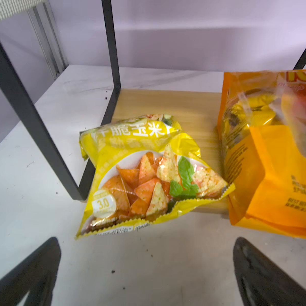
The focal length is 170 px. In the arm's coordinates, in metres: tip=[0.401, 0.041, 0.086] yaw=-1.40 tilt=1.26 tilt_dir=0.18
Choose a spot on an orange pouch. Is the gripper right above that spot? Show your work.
Orange pouch: at (305, 163)
Going straight down, the gripper lands at: (149, 279)
Offset right in the image ~ 0.116 m
Offset up in the image ~ 0.050 m
Image right, in the arm's axes = (cos(yaw), sin(yaw)) = (cos(-1.40), sin(-1.40)) = (0.170, -0.985)
Image up, in the arm's axes = (-sin(yaw), cos(yaw)) = (0.985, 0.170)
Move = offset right * image right + offset up * image up = 0.116 * (0.170, -0.985) + 0.050 * (0.985, 0.170) = (0.069, -0.106) m
New position = tip + move = (0.401, 0.041) + (0.069, -0.106) = (0.470, -0.065) m
Distance to move = sqrt(0.069**2 + (-0.106)**2) = 0.126 m
Lined up (within 0.02 m)? 0.126 >= 0.02, so no
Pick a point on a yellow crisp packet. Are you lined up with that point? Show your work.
Yellow crisp packet: at (147, 172)
Going straight down, the gripper lands at: (149, 279)
Offset right in the image ~ -0.001 m
Offset up in the image ~ 0.055 m
Image right, in the arm's axes = (cos(yaw), sin(yaw)) = (cos(-1.40), sin(-1.40)) = (0.170, -0.985)
Image up, in the arm's axes = (-sin(yaw), cos(yaw)) = (0.985, 0.170)
Move = offset right * image right + offset up * image up = -0.001 * (0.170, -0.985) + 0.055 * (0.985, 0.170) = (0.054, 0.010) m
New position = tip + move = (0.401, 0.041) + (0.054, 0.010) = (0.455, 0.051) m
Distance to move = sqrt(0.054**2 + 0.010**2) = 0.055 m
Lined up (within 0.02 m)? 0.055 >= 0.02, so no
